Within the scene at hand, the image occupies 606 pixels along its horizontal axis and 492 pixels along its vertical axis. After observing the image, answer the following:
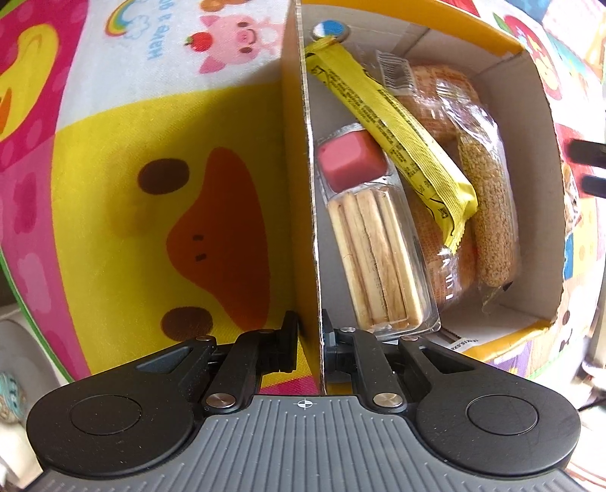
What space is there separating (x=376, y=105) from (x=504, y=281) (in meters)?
0.12

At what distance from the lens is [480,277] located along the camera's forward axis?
0.472ft

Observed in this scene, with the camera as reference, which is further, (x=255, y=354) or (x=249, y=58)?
(x=249, y=58)

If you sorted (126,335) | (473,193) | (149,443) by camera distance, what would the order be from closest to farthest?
1. (149,443)
2. (473,193)
3. (126,335)

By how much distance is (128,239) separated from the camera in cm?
14.3

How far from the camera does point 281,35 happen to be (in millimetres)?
153

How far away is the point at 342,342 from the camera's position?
10.1 centimetres

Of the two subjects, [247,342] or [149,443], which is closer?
[149,443]

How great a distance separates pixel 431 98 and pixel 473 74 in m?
0.06

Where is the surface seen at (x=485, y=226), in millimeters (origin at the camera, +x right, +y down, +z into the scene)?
(99, -13, 133)

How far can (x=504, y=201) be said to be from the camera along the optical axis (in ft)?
0.42

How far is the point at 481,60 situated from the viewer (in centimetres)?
12.7

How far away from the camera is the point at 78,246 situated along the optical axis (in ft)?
0.44

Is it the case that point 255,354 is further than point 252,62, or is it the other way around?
point 252,62

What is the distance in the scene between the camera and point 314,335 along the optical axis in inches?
4.10

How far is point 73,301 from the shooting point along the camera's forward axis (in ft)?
0.45

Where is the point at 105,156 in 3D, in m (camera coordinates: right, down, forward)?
(-0.123, -0.058, 0.136)

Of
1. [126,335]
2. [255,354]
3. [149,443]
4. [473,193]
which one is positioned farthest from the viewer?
[126,335]

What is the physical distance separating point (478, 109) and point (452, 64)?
39mm

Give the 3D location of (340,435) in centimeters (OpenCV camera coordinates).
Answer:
(0.7, 3.8, 4.8)

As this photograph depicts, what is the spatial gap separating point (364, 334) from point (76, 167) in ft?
0.62

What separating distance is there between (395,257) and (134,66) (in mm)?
200

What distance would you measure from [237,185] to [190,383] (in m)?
0.12
